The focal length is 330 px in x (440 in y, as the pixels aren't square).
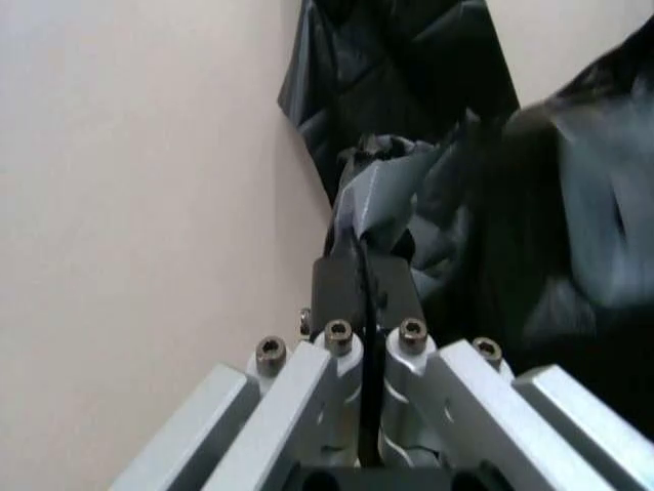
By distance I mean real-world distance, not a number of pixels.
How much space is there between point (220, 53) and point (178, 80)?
0.177 ft

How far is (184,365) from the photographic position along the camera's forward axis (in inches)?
15.29

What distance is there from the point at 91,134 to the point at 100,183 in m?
0.04

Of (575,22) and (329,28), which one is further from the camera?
(575,22)

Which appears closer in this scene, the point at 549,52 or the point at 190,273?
the point at 190,273

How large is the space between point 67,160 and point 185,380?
222mm

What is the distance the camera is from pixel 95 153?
0.36 metres

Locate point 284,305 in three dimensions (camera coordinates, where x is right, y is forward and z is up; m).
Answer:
(-0.054, 0.420, -0.058)

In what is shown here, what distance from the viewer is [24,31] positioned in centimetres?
33.6

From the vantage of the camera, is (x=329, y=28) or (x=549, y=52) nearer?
(x=329, y=28)

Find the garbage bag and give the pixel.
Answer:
(430, 195)

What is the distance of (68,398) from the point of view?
1.167ft

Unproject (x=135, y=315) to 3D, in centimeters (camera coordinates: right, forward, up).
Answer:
(-21.7, 37.3, -5.9)

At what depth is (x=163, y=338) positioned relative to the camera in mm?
381

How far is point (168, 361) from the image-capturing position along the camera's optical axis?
15.10 inches

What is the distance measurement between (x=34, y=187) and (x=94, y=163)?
0.195 feet

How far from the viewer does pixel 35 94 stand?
0.34 m

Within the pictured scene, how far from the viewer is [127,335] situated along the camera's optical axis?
1.217 ft
